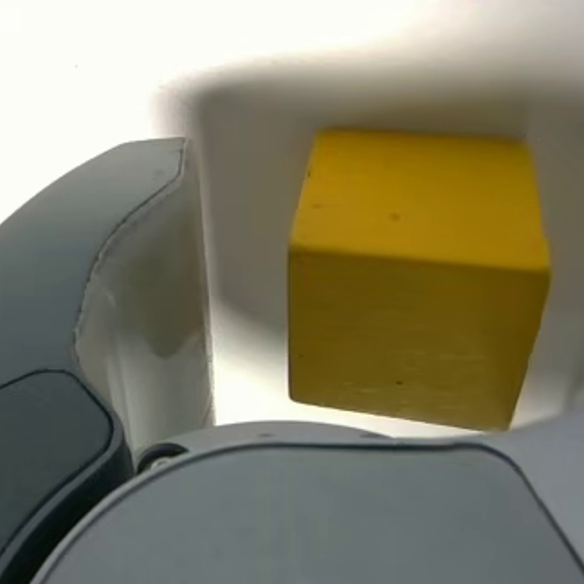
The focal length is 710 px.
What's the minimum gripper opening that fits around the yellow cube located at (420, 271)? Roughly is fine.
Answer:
40mm
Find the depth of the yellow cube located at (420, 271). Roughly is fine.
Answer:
112mm
